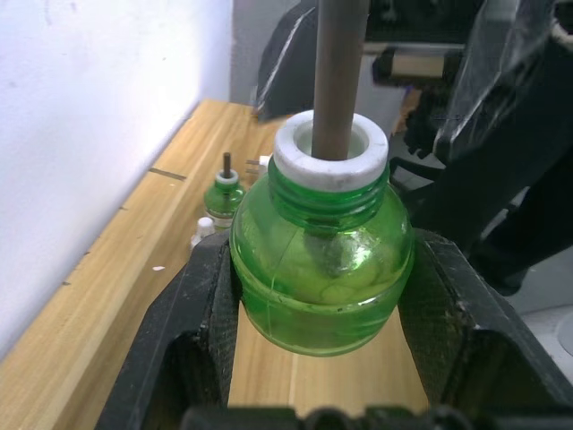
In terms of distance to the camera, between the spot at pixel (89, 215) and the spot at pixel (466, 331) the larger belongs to the spot at pixel (89, 215).
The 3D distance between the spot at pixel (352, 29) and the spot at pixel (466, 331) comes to 54 mm.
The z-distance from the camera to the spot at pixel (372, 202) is 68 mm.
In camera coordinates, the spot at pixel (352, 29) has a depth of 55 mm.
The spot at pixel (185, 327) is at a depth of 61 mm.
